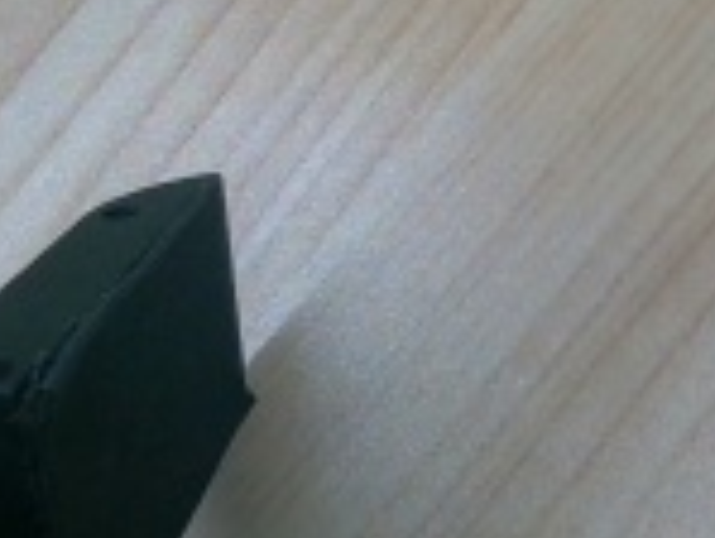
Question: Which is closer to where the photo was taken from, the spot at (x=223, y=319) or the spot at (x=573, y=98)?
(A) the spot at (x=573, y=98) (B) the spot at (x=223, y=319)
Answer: (B)

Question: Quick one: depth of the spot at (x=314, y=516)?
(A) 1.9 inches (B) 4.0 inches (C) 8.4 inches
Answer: (B)

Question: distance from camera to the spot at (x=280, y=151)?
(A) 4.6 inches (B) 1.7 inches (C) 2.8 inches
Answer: (A)

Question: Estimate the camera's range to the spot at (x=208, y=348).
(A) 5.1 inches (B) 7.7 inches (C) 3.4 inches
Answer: (C)

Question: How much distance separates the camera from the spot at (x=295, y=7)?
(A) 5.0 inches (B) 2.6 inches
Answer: (A)

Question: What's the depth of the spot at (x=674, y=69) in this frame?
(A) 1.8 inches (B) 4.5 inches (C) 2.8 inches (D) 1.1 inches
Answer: (B)

